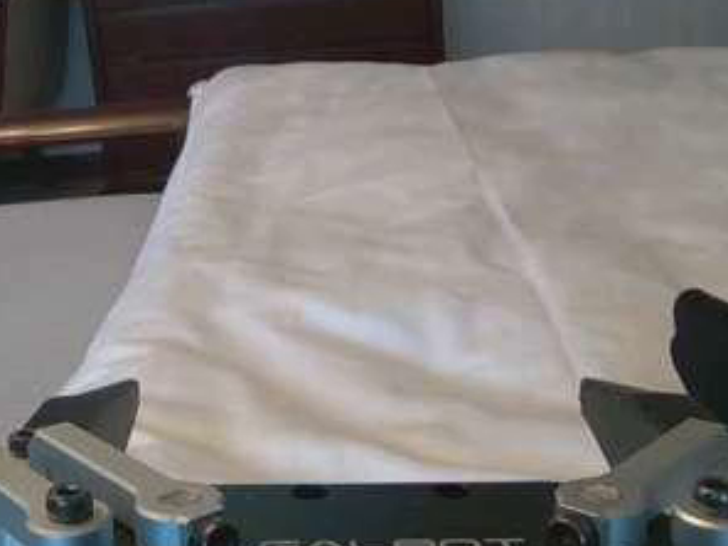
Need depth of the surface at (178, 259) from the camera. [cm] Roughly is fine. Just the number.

77

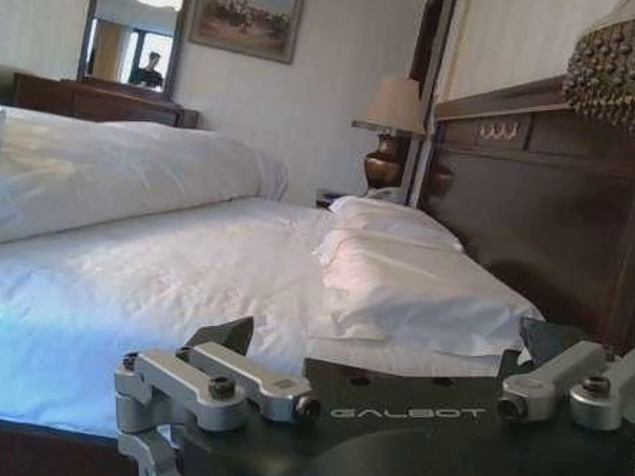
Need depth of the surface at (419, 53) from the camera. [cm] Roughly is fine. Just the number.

415

